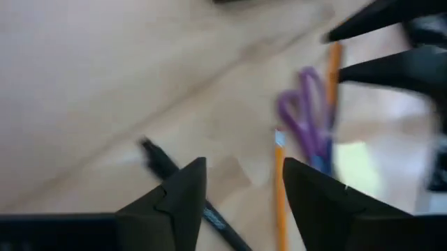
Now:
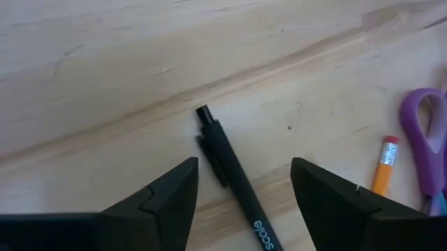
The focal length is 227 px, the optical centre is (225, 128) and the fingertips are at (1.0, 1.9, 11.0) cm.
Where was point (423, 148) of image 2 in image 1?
[298, 130]
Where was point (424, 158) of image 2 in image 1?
[300, 135]
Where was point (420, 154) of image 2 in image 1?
[297, 133]
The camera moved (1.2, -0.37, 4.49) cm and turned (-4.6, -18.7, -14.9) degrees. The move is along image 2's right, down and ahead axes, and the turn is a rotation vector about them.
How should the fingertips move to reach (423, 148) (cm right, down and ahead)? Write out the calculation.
In image 1: (298, 130)
Lens distortion: small, but the shift is too small to rely on once the turn is undone
Depth ~ 16.7 cm
Right of the camera ~ 14.8 cm
Down from the camera ~ 1.6 cm
Offset = (right, down, depth) - fingertips = (14.8, 1.6, 16.7) - (1.0, 1.9, 11.0) = (13.8, -0.3, 5.7) cm
Between the fingers? no
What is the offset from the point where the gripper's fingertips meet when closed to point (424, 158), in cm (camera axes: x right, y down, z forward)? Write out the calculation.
In image 1: (300, 135)
Lens distortion: small, but the shift is too small to rely on once the turn is undone
Depth ~ 16.8 cm
Right of the camera ~ 15.0 cm
Down from the camera ~ 2.3 cm
Offset = (right, down, depth) - fingertips = (15.0, 2.3, 16.8) - (1.0, 1.9, 11.0) = (14.0, 0.4, 5.8) cm
Between the fingers? no
